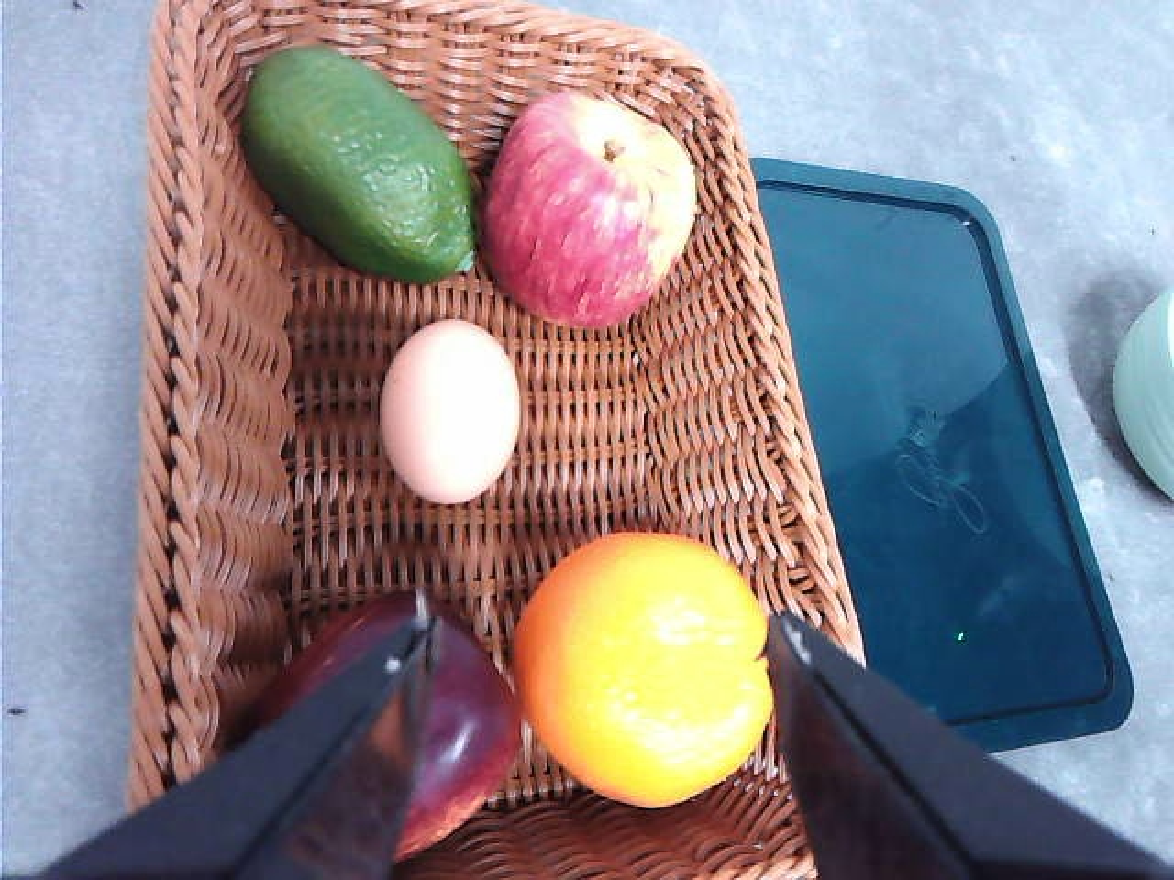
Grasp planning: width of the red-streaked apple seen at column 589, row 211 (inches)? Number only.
2.6

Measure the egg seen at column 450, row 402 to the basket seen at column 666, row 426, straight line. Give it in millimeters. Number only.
93

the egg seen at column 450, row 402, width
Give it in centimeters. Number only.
4.3

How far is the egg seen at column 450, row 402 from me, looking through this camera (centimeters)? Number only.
25.1

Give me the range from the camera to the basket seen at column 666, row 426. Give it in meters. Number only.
0.313

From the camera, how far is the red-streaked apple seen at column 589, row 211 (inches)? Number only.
10.2

